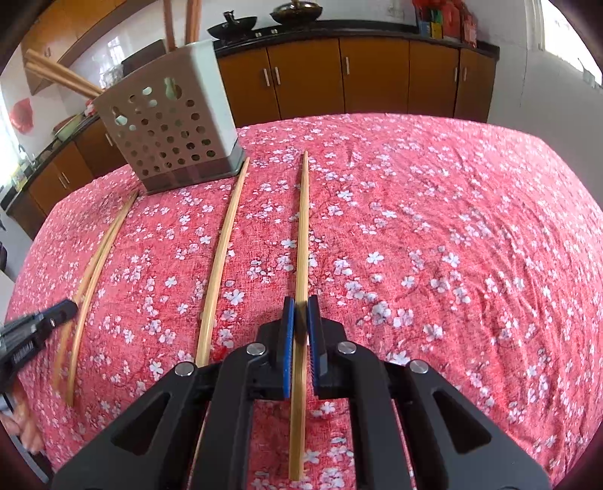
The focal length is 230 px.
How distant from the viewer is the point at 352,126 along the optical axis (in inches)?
10.81

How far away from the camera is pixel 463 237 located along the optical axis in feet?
0.486

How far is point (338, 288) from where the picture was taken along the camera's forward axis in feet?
0.457

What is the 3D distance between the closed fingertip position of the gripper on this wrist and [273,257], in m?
0.047

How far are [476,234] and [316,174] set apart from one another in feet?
0.507

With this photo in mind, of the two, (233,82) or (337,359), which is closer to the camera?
(337,359)

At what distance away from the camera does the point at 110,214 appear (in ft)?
0.789

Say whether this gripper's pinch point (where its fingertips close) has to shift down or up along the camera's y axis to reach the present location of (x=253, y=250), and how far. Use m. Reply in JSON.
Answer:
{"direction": "up", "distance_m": 0.033}

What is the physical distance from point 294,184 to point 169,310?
0.492 feet

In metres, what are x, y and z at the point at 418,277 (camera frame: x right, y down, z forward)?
(0.075, 0.021, 0.135)

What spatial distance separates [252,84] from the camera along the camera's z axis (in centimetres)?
104.3

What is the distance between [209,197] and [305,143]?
12.7 cm

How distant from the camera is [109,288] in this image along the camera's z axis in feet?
0.528

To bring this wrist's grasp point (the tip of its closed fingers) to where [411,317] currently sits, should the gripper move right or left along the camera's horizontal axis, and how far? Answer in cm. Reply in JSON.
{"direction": "right", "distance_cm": 6.3}

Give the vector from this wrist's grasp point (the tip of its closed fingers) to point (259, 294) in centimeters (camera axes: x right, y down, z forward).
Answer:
(-2.7, -0.5, 1.5)

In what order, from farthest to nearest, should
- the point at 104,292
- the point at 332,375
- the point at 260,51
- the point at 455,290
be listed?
the point at 260,51, the point at 104,292, the point at 455,290, the point at 332,375

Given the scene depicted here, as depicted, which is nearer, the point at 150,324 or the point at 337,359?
the point at 337,359

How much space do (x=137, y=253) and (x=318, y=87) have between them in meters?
1.307

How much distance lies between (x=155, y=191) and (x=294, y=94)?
1194 millimetres

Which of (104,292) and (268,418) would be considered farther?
(104,292)

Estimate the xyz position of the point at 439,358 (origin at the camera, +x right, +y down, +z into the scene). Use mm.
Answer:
(77, 63, 101)

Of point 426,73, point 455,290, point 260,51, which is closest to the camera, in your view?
point 455,290

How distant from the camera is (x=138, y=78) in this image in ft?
0.414

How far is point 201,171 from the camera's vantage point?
0.743 ft

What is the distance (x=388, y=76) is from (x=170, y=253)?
1.456 m

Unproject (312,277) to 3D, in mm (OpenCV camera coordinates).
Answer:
(7, 20, 147)

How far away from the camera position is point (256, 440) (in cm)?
8.8
